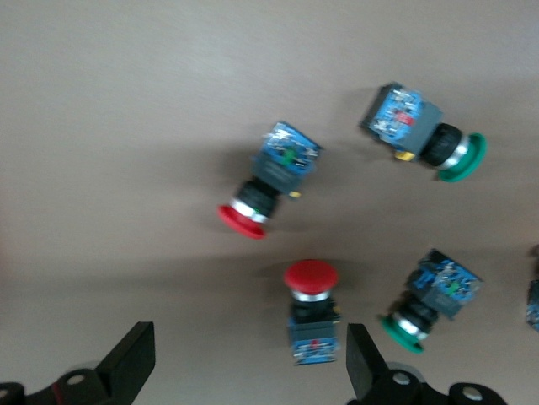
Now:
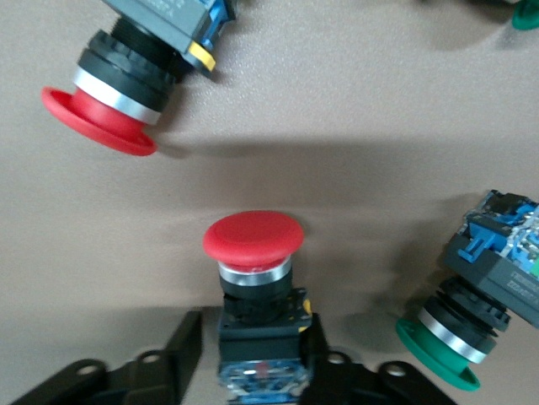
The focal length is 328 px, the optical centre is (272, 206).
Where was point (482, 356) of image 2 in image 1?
[425, 336]
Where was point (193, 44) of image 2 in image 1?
[292, 192]
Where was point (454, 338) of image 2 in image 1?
[411, 327]
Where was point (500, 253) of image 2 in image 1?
[432, 284]
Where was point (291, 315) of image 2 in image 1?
[330, 315]
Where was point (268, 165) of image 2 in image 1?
[316, 236]
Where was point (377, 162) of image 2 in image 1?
[373, 234]
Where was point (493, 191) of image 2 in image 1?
[433, 249]
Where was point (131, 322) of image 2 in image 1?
[232, 320]
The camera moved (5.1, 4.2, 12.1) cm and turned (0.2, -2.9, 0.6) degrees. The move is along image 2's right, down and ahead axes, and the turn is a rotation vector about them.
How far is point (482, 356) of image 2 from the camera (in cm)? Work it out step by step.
Same point in image 1: (425, 336)
Lens distortion: small
Without the rotation = (425, 336) rotated by (-0.2, 2.9, -0.6) degrees = (447, 339)
Shift in x = 447 - 482 = -35 px
Pixels from centre = 447 - 272 = 175 px
Depth = (focal length * move right - pixels from centre * move ahead) / shift = (328 * 5.1 - 175 * 12.1) / (-35) = (1672.8 - 2117.5) / (-35) = -444.7 / (-35) = 12.7 cm
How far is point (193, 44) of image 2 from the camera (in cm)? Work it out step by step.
Same point in image 1: (292, 192)
Lens distortion: small
Without the rotation = (292, 192) rotated by (-0.2, 2.9, -0.6) degrees = (309, 193)
Shift in y = 193 - 44 = 149 px
Pixels from centre = 193 - 206 = -13 px
Depth = (focal length * move down - pixels from centre * move ahead) / shift = (328 * 4.2 - (-13) * 12.1) / 149 = (1377.6 - (-157.3)) / 149 = 1534.9 / 149 = 10.3 cm
